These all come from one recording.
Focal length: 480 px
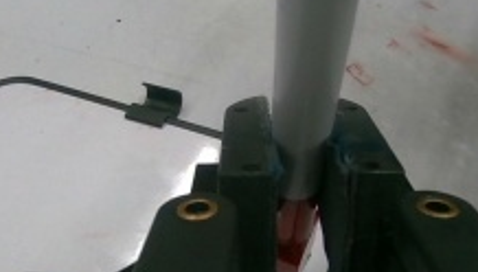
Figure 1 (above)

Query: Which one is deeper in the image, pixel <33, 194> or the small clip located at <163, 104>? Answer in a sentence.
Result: In terms of distance to the camera, between the small clip located at <163, 104> and pixel <33, 194> the larger belongs to the small clip located at <163, 104>.
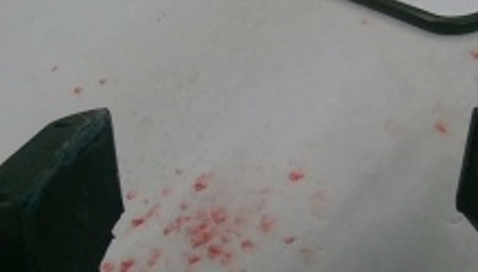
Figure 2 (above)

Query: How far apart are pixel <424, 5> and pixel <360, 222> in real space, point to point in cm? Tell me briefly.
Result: The 3D distance between pixel <424, 5> and pixel <360, 222> comes to 8.0 cm.
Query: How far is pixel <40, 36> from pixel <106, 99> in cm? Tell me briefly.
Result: The distance of pixel <40, 36> from pixel <106, 99> is about 7.0 cm.
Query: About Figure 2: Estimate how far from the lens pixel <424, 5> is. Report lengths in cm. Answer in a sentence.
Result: As far as I can tell, pixel <424, 5> is 16.2 cm from the camera.
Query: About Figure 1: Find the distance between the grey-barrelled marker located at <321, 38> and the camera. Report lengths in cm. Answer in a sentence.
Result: The grey-barrelled marker located at <321, 38> sits 7.7 cm from the camera.
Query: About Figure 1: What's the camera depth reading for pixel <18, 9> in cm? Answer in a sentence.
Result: Relative to the camera, pixel <18, 9> sits at a depth of 25.0 cm.
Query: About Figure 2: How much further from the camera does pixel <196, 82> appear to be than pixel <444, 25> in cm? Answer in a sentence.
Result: With pixel <444, 25> set to zero depth, pixel <196, 82> sits at 3.1 cm.
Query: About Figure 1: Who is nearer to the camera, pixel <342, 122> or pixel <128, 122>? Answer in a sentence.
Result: Of pixel <342, 122> and pixel <128, 122>, the shallower in depth is pixel <342, 122>.
